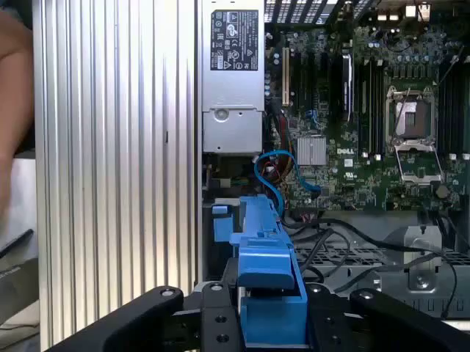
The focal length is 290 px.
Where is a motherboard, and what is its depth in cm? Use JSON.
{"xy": [391, 153], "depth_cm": 45.4}
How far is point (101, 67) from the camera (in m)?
0.47
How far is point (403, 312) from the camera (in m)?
0.10
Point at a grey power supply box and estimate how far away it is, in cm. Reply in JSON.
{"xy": [232, 22], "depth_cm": 30.6}
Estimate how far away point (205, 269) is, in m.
0.37
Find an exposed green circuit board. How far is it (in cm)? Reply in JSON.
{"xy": [356, 182], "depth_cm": 45.6}
